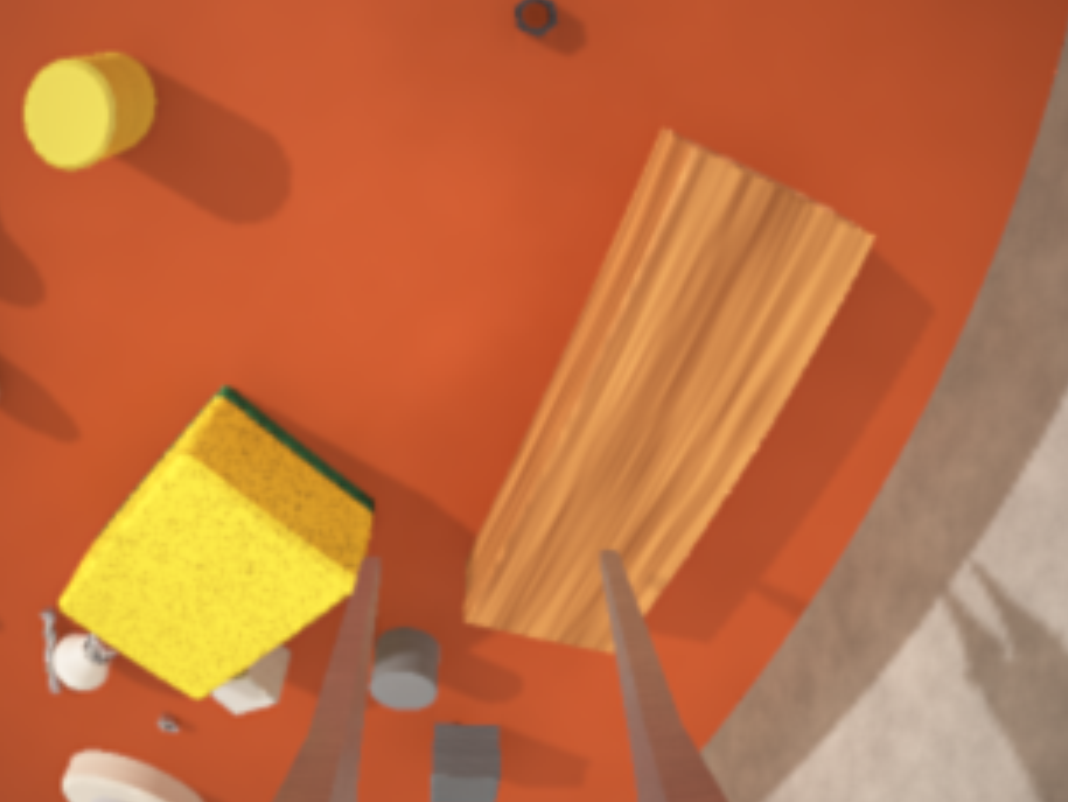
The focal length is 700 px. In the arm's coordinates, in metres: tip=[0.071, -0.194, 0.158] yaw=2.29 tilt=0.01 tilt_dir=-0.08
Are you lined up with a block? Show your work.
Block: pixel (660, 390)
Where the gripper would land: (487, 383)
Gap right in the picture ≈ 0.042 m
Gap up in the picture ≈ 0.013 m
Picture right, in the arm's axes = (cos(yaw), sin(yaw)) = (cos(2.29), sin(2.29)) = (-0.659, 0.752)
Picture up, in the arm's axes = (-sin(yaw), cos(yaw)) = (-0.752, -0.659)
Move = gap right * picture right + gap up * picture up = 0.042 * (-0.659, 0.752) + 0.013 * (-0.752, -0.659) = (-0.037, 0.023) m
Goal = tip + move = (0.071, -0.194) + (-0.037, 0.023) = (0.034, -0.171) m
Distance to move = sqrt((-0.037)^2 + 0.023^2) = 0.044 m
Lined up (within 0.02 m)? 0.044 >= 0.02, so no
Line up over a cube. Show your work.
Cube: pixel (467, 765)
Where the gripper would land: (487, 383)
Gap right in the picture ≈ -0.013 m
Gap up in the picture ≈ -0.174 m
Picture right, in the arm's axes = (cos(yaw), sin(yaw)) = (cos(2.29), sin(2.29)) = (-0.659, 0.752)
Picture up, in the arm's axes = (-sin(yaw), cos(yaw)) = (-0.752, -0.659)
Move = gap right * picture right + gap up * picture up = -0.013 * (-0.659, 0.752) + (-0.174) * (-0.752, -0.659) = (0.139, 0.105) m
Goal = tip + move = (0.071, -0.194) + (0.139, 0.105) = (0.210, -0.089) m
Distance to move = sqrt(0.139^2 + 0.105^2) = 0.174 m
Lined up to begin with (within 0.02 m)? 0.174 >= 0.02, so no
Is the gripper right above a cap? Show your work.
Cap: pixel (404, 670)
Where the gripper would land: (487, 383)
Gap right in the picture ≈ -0.033 m
Gap up in the picture ≈ -0.106 m
Picture right, in the arm's axes = (cos(yaw), sin(yaw)) = (cos(2.29), sin(2.29)) = (-0.659, 0.752)
Picture up, in the arm's axes = (-sin(yaw), cos(yaw)) = (-0.752, -0.659)
Move = gap right * picture right + gap up * picture up = -0.033 * (-0.659, 0.752) + (-0.106) * (-0.752, -0.659) = (0.101, 0.045) m
Goal = tip + move = (0.071, -0.194) + (0.101, 0.045) = (0.172, -0.149) m
Distance to move = sqrt(0.101^2 + 0.045^2) = 0.111 m
Lined up (within 0.02 m)? 0.111 >= 0.02, so no
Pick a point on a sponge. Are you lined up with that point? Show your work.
Sponge: pixel (222, 551)
Where the gripper would land: (487, 383)
Gap right in the picture ≈ -0.077 m
Gap up in the picture ≈ -0.030 m
Picture right, in the arm's axes = (cos(yaw), sin(yaw)) = (cos(2.29), sin(2.29)) = (-0.659, 0.752)
Picture up, in the arm's axes = (-sin(yaw), cos(yaw)) = (-0.752, -0.659)
Move = gap right * picture right + gap up * picture up = -0.077 * (-0.659, 0.752) + (-0.030) * (-0.752, -0.659) = (0.073, -0.038) m
Goal = tip + move = (0.071, -0.194) + (0.073, -0.038) = (0.144, -0.232) m
Distance to move = sqrt(0.073^2 + (-0.038)^2) = 0.082 m
Lined up (within 0.02 m)? 0.082 >= 0.02, so no
